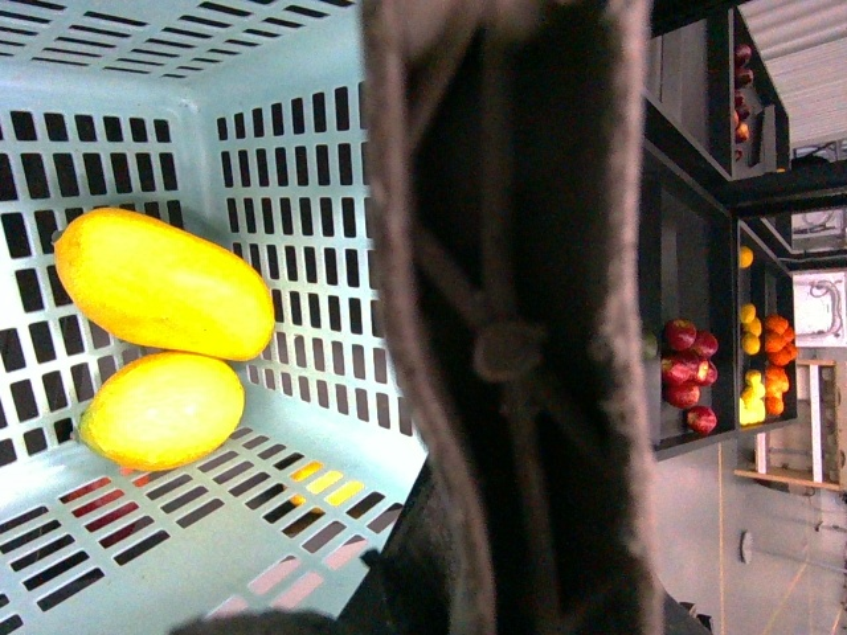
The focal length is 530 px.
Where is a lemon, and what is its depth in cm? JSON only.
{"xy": [162, 412], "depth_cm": 25.8}
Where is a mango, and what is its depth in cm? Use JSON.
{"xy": [159, 285], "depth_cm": 23.9}
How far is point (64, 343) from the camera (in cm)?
26.8
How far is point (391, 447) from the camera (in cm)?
29.1
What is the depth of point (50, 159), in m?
0.251
